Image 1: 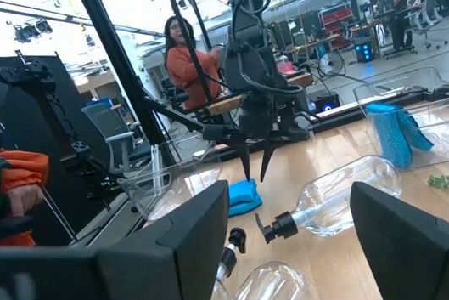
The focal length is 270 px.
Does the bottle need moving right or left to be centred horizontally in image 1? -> left
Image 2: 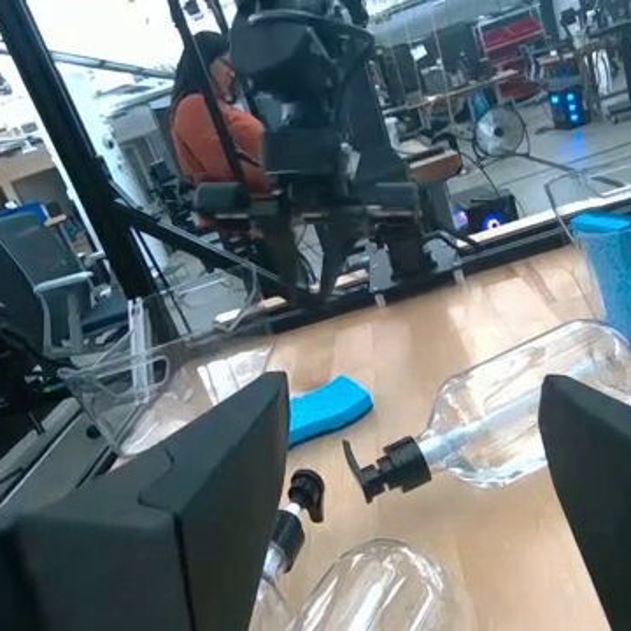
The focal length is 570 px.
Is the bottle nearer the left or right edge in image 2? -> right
